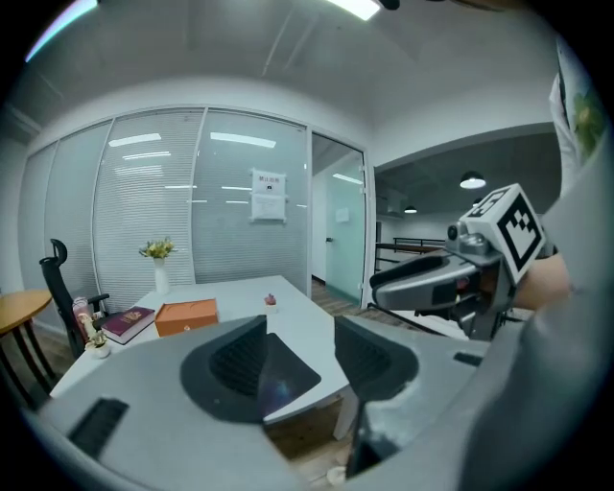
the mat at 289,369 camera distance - 12.5 inches.
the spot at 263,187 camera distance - 49.8 inches.
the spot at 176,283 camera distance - 37.9 inches.
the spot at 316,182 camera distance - 114.7 inches.
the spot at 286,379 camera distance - 11.2 inches.
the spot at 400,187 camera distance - 98.3 inches.
